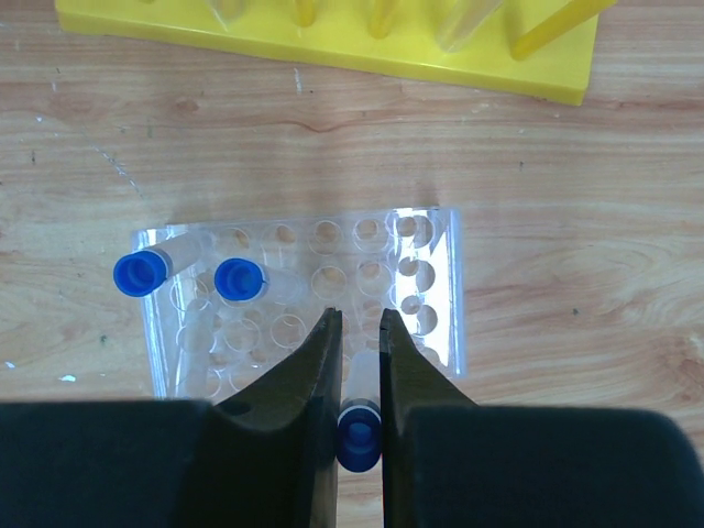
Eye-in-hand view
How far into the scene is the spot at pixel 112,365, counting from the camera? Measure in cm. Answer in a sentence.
The spot at pixel 112,365 sits 23.4 cm from the camera.
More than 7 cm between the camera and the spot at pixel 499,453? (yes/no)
no
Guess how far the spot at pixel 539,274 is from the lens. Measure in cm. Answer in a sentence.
In camera coordinates, the spot at pixel 539,274 has a depth of 23.5 cm.
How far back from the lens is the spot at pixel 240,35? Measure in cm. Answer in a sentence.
The distance from the camera to the spot at pixel 240,35 is 20.1 cm.
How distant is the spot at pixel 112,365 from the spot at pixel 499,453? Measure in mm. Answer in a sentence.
The distance of the spot at pixel 499,453 from the spot at pixel 112,365 is about 241 mm.
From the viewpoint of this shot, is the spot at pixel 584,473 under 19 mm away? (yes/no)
no
